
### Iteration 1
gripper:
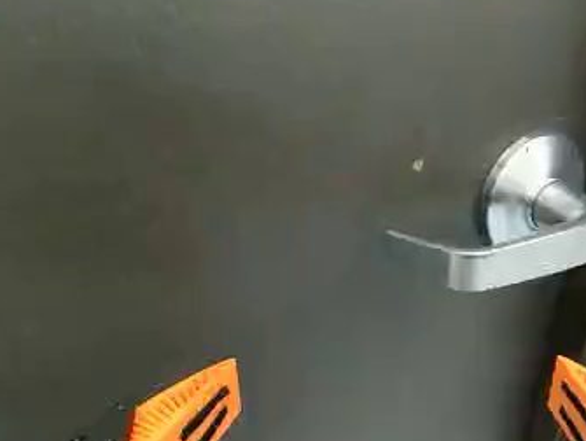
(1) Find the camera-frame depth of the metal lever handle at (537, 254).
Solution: About 0.195 m.
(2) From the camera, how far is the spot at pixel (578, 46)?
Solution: I'd estimate 0.240 m.
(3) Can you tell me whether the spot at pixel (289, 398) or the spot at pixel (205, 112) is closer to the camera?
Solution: I'd say the spot at pixel (205, 112).
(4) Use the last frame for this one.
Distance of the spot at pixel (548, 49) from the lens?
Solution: 0.235 m or so.
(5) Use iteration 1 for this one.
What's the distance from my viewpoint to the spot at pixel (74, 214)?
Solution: Somewhere near 0.202 m.

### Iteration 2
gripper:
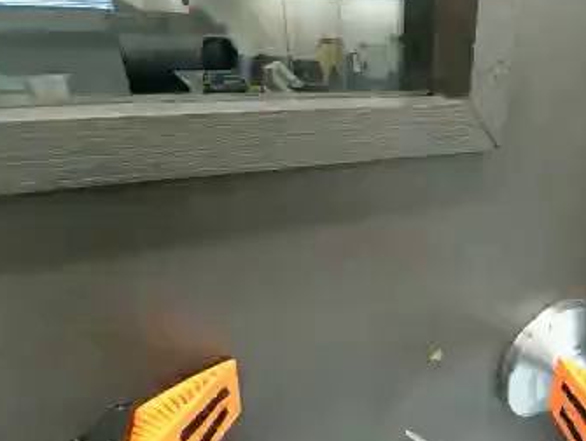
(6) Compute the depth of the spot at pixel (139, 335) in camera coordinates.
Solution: It's 0.168 m away.
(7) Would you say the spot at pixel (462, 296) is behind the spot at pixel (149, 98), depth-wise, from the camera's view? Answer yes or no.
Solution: yes

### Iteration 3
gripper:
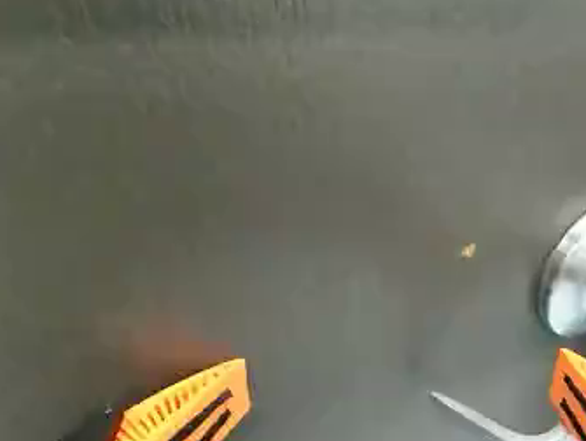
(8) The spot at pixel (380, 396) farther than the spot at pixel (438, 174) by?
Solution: My estimate is 0.038 m.
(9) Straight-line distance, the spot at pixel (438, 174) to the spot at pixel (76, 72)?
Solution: I'd say 0.112 m.

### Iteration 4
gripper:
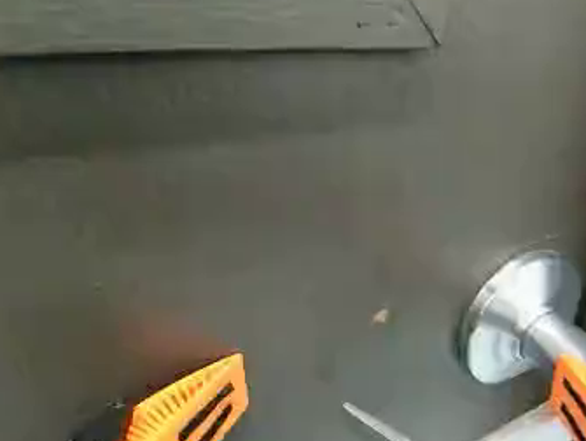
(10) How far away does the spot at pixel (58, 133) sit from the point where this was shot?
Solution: Estimated at 0.132 m.
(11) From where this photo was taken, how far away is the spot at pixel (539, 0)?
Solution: Somewhere near 0.160 m.
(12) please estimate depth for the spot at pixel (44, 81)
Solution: Approximately 0.128 m.
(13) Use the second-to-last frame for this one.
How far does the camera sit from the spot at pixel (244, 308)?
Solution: I'd estimate 0.155 m.
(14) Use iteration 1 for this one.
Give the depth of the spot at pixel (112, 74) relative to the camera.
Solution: The spot at pixel (112, 74) sits about 0.188 m away.
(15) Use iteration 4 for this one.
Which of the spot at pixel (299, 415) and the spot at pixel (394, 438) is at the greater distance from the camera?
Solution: The spot at pixel (299, 415) is further away.
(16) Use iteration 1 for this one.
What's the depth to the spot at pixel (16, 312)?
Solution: Its depth is about 0.209 m.
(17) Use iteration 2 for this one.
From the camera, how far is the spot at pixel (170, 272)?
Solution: 0.164 m.
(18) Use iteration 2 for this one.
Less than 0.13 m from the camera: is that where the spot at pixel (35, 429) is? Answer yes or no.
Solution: no
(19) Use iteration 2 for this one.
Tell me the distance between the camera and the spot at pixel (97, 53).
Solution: Looks like 0.152 m.
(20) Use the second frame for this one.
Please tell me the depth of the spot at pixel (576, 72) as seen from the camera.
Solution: The spot at pixel (576, 72) sits about 0.184 m away.
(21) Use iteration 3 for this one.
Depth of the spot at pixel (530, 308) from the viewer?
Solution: Around 0.200 m.
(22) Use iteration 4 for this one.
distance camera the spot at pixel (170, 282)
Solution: Roughly 0.154 m.
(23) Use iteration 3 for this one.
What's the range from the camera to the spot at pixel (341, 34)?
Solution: The camera is 0.129 m from the spot at pixel (341, 34).
